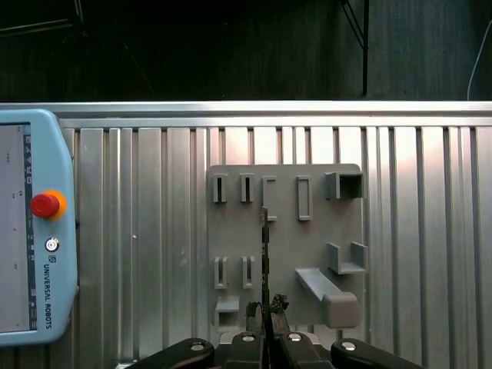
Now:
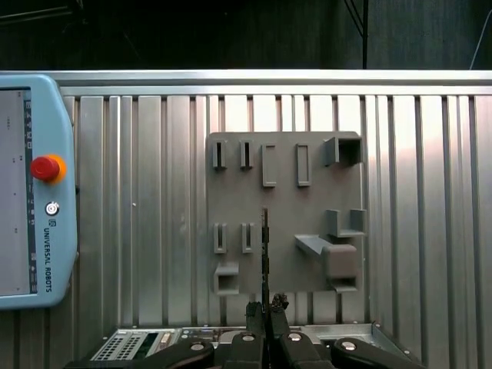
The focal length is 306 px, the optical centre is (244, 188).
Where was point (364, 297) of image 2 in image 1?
[364, 330]
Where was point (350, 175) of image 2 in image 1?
[351, 209]
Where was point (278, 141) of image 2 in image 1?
[279, 175]
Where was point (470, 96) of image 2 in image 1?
[471, 127]
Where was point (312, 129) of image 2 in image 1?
[313, 161]
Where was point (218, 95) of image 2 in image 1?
[219, 127]
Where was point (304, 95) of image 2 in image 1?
[305, 127]
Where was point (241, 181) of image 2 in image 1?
[241, 215]
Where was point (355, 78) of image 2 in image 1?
[356, 110]
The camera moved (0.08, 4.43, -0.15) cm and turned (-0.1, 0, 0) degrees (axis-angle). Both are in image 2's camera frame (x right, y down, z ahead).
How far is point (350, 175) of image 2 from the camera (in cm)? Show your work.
In image 1: (351, 209)
Lens distortion: small
Without the rotation = (351, 209) rotated by (0.1, 0, 0) degrees = (351, 208)
Shift in y = 208 - 175 = 33 px
Pixels from centre = 208 - 188 = 20 px
Depth = (focal length * move down - pixels from centre * move ahead) / shift = (306 * 4.43 - 20 * (-0.15)) / 33 = (1355.58 - (-3)) / 33 = 1358.58 / 33 = 41.2 cm
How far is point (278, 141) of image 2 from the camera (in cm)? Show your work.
In image 1: (279, 175)
Lens distortion: small
Without the rotation = (279, 175) rotated by (0.1, 0, 0) degrees = (279, 174)
Shift in y = 174 - 141 = 33 px
Pixels from centre = 174 - 188 = -14 px
Depth = (focal length * move down - pixels from centre * move ahead) / shift = (306 * 4.43 - (-14) * (-0.15)) / 33 = (1355.58 - 2.1) / 33 = 1353.48 / 33 = 41.0 cm
